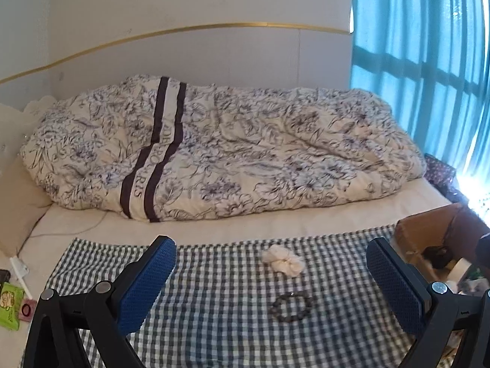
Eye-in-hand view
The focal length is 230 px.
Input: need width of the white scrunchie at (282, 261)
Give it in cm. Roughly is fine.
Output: 6 cm.
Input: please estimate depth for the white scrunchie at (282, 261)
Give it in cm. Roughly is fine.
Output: 48 cm.
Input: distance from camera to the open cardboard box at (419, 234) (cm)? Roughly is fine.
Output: 42 cm.
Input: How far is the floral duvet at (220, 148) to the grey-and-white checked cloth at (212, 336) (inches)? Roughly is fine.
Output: 26 in.
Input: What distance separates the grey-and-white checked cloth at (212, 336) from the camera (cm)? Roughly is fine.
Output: 33 cm.
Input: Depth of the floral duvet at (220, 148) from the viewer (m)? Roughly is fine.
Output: 0.85 m.
